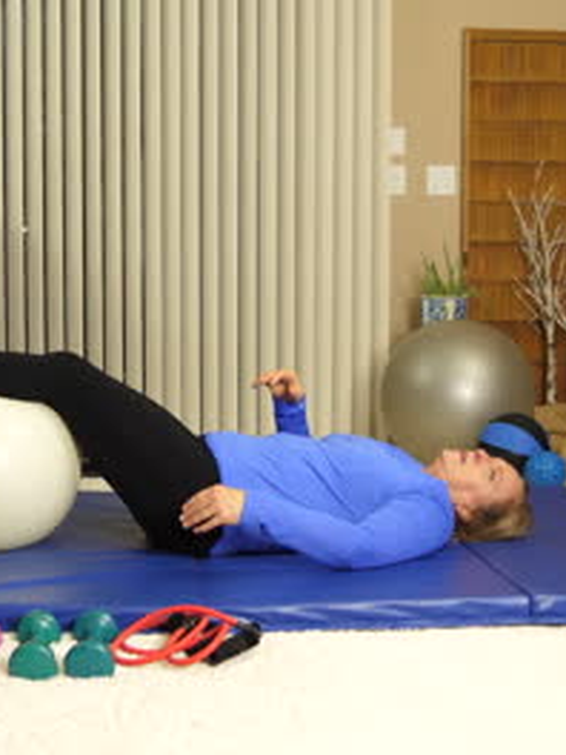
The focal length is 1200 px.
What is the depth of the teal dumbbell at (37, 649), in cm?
195.0
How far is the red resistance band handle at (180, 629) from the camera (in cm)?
205.3
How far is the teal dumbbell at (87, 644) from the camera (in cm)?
195.5
